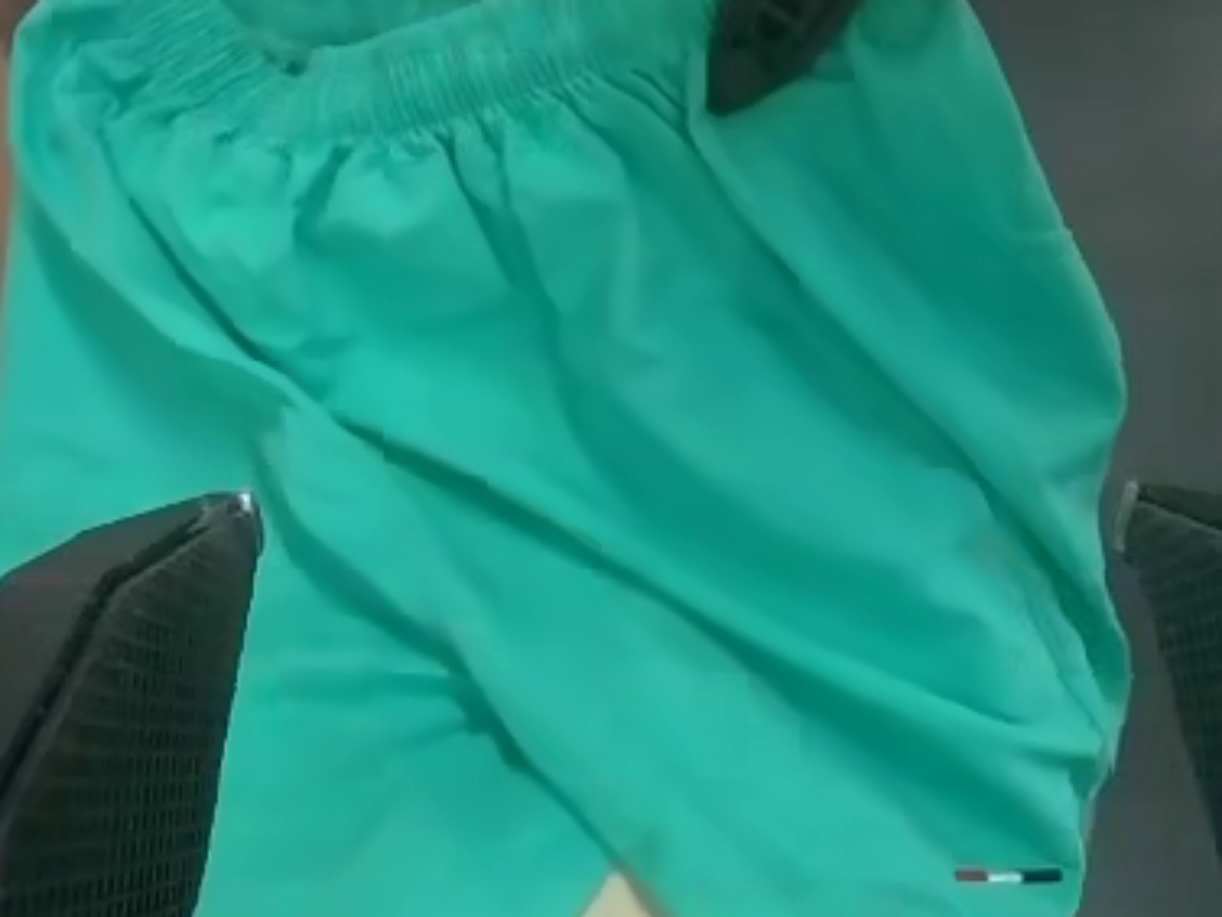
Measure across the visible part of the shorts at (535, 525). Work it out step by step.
Actual span ≈ 34.8 cm
Opposite edges: (2, 321), (1116, 748)
Apparent span = √((1116 - 2)² + (748 - 321)²) = 1193 px
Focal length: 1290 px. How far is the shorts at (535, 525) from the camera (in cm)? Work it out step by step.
Depth = focal length · actual span / apparent span = 1290 · 34.8 / 1193 = 37.6 cm
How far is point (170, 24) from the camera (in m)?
0.39
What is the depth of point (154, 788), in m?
0.08
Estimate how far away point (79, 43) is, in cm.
38.3
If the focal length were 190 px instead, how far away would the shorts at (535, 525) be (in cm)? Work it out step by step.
Depth = focal length · actual span / apparent span = 190 · 34.8 / 1193 = 5.5 cm
